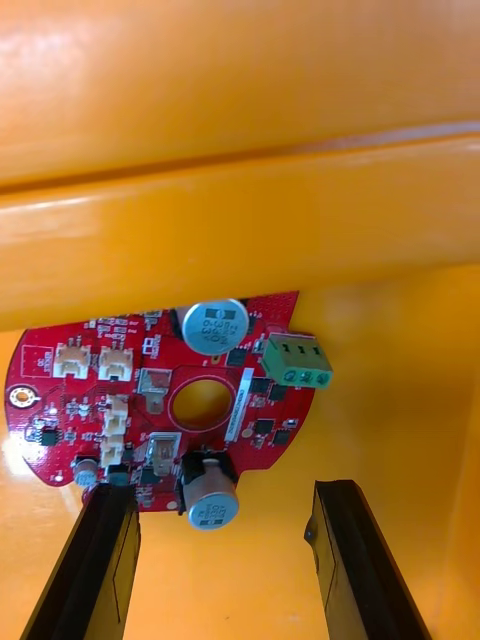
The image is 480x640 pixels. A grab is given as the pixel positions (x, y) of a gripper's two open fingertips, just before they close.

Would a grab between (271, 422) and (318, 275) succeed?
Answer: Yes

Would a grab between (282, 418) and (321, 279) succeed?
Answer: Yes

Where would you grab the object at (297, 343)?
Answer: [[283, 398], [300, 304]]

